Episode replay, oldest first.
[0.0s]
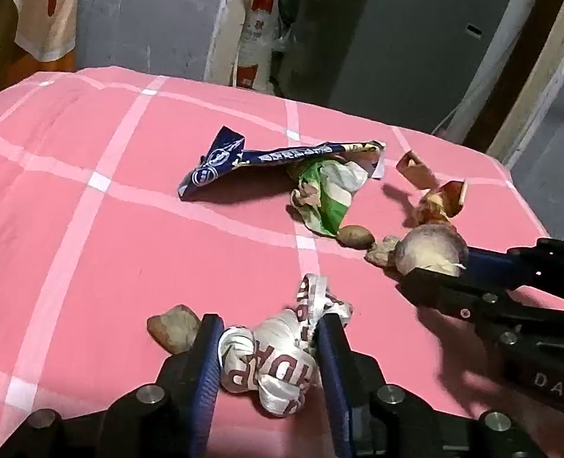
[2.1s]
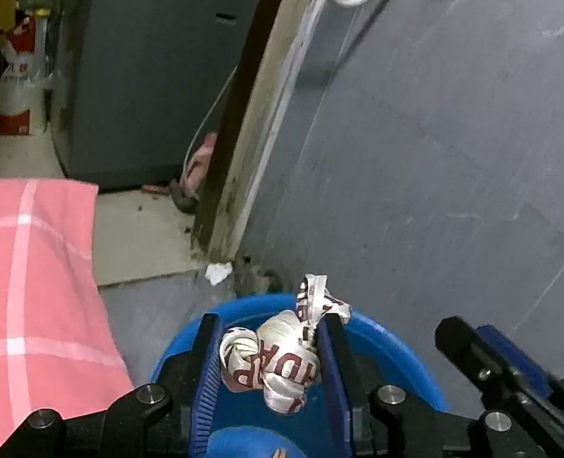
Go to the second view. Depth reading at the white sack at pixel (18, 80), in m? 1.040 meters.
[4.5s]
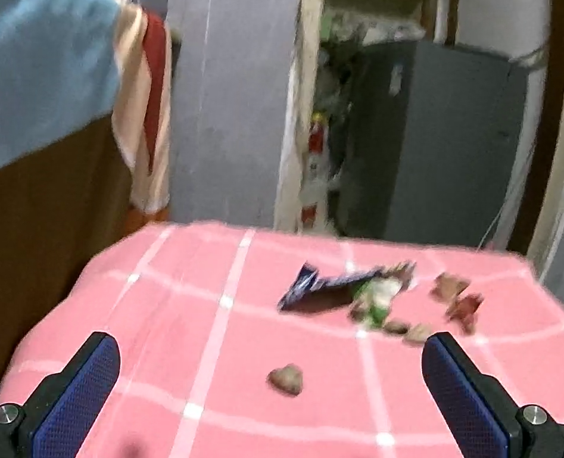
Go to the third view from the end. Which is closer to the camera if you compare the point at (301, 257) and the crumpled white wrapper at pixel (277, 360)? The crumpled white wrapper at pixel (277, 360).
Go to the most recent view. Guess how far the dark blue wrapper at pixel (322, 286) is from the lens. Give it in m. 0.274 meters.
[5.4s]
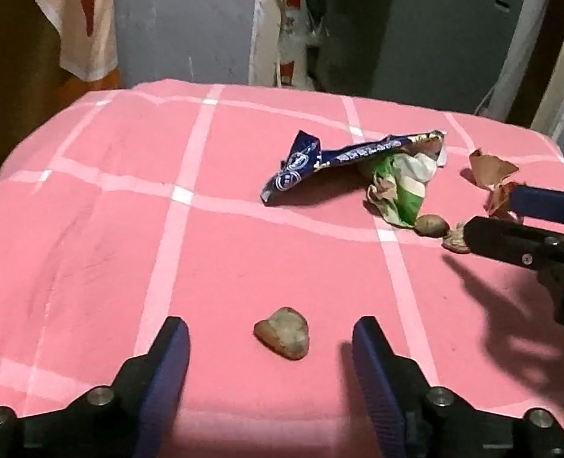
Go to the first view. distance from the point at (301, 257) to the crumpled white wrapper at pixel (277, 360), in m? 0.077 meters.
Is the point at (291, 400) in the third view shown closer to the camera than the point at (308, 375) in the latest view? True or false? False.
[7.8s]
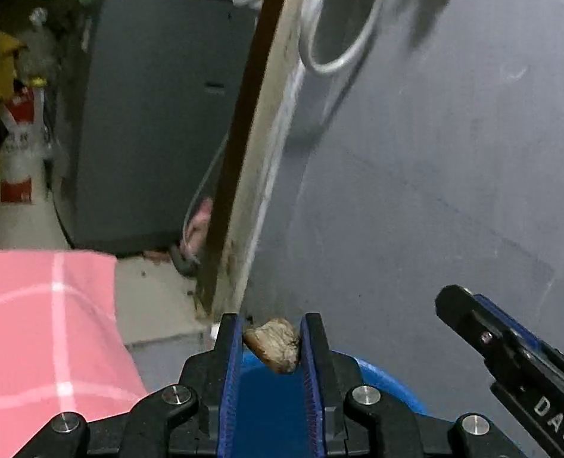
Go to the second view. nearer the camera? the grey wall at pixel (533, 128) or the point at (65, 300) The point at (65, 300).
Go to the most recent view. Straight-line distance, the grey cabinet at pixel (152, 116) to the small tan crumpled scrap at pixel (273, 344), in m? 0.995 meters.
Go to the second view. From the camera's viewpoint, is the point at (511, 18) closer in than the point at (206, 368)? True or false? False.
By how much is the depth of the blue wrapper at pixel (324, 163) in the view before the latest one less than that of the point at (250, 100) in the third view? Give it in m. 0.458 meters.
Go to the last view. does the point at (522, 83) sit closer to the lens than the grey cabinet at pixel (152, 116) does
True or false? True.
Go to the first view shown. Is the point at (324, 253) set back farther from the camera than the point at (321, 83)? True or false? False.
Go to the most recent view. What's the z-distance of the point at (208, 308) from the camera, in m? 1.018 meters.
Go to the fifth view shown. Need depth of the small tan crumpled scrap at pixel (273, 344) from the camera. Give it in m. 0.111 meters.
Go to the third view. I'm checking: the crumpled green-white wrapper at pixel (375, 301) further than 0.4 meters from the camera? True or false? False.
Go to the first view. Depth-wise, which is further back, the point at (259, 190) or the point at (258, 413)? The point at (259, 190).
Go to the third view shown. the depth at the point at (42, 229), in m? 0.223 meters.
